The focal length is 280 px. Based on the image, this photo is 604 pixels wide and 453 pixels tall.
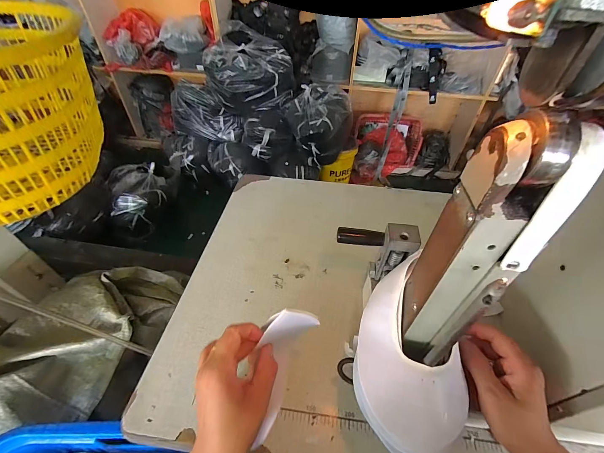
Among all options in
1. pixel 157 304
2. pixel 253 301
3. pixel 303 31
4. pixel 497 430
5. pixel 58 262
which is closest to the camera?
pixel 497 430

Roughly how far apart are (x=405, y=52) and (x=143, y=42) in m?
1.76

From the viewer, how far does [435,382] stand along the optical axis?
25.7cm

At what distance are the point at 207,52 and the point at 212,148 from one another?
0.53 m

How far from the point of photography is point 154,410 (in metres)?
0.34

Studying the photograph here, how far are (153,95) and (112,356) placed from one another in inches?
81.52

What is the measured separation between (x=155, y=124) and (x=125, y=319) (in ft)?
6.91

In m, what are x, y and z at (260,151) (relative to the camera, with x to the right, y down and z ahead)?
(-0.254, -0.463, 1.701)

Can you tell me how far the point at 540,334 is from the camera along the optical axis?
313mm

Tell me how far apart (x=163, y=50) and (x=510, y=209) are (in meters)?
2.32

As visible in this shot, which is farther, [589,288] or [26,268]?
[26,268]

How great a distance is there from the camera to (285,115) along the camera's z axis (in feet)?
5.39

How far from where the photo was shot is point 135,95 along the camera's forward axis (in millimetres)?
2106

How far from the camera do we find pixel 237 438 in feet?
0.80

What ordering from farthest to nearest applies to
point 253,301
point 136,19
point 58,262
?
point 136,19 → point 58,262 → point 253,301

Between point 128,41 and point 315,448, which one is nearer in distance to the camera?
point 315,448

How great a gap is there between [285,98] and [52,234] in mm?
1375

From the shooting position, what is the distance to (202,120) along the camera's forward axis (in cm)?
173.8

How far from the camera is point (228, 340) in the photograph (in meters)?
0.27

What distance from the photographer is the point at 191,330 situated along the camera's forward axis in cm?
41.6

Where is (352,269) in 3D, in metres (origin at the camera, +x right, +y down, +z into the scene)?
(0.093, 0.079, 0.503)

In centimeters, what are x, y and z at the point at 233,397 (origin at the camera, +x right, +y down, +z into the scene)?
(-6.3, 15.8, 25.3)

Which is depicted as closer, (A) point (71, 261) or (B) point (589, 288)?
(B) point (589, 288)
